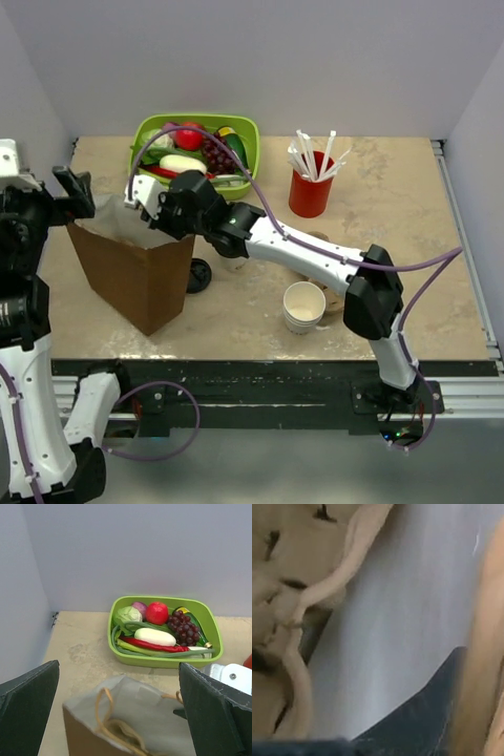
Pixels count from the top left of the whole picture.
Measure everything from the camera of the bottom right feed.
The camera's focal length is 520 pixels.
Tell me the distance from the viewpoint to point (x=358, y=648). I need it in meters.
Approximately 0.263 m.
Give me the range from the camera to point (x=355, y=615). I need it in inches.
Point (x=355, y=615) sits about 10.7 in away.
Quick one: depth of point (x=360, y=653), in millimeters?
Depth: 259 mm.
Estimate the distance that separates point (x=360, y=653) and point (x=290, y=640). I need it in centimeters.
approx 3.9 cm
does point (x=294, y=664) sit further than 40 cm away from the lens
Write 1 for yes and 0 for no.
0
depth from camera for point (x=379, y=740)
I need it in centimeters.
Somewhere near 8.3 cm.
